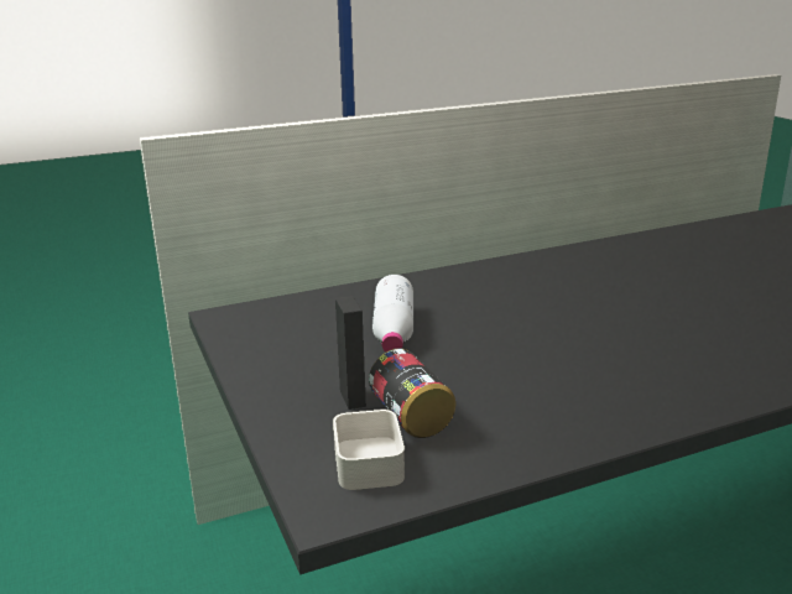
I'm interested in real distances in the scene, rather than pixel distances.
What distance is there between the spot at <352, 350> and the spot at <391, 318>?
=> Approximately 17.3 cm
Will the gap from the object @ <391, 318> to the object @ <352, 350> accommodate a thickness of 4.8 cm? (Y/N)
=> Y
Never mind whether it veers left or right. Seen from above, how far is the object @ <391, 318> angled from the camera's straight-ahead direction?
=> Approximately 1 deg
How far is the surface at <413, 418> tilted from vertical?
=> Approximately 0 deg
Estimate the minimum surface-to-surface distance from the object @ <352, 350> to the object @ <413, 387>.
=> Approximately 0.6 cm
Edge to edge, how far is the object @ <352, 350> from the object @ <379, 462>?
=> Approximately 7.1 cm
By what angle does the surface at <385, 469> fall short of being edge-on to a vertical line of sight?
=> Approximately 0 deg
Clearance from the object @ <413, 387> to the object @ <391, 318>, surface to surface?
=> Approximately 8.1 cm
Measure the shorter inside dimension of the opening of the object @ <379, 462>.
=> Approximately 7.0 cm
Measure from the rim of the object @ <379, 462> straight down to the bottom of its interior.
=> Approximately 3.8 cm
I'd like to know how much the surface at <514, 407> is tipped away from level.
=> Approximately 0 deg
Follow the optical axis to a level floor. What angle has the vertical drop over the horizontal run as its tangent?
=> Approximately 24 deg
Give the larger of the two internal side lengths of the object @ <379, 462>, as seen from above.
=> Approximately 9.2 cm
